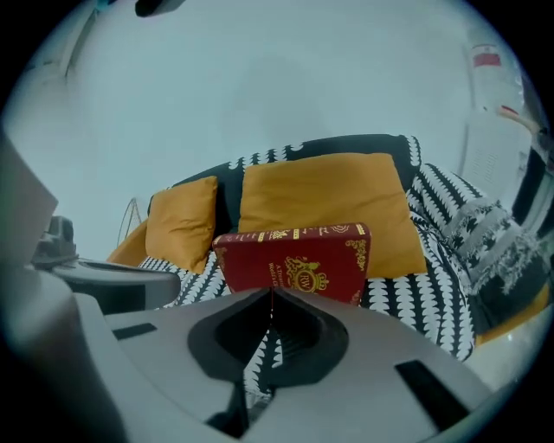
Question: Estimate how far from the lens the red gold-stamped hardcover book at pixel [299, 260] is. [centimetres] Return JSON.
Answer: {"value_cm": 18.0}

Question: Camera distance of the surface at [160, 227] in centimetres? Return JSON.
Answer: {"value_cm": 42.1}

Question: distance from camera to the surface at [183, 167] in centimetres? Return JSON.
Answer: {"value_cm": 56.6}

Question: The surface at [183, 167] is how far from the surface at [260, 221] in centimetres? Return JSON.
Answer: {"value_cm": 57.3}

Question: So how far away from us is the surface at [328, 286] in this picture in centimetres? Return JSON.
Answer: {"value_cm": 17.8}

